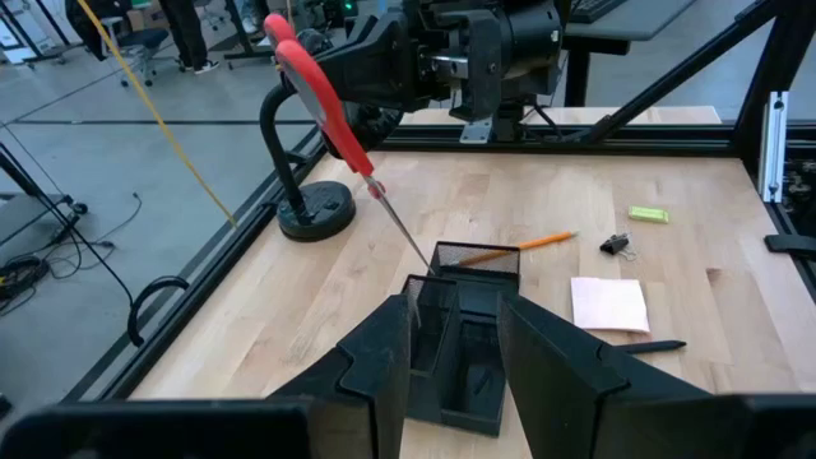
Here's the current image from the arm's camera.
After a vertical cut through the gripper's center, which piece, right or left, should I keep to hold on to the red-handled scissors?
Left
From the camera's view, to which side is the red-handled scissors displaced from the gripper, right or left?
Left
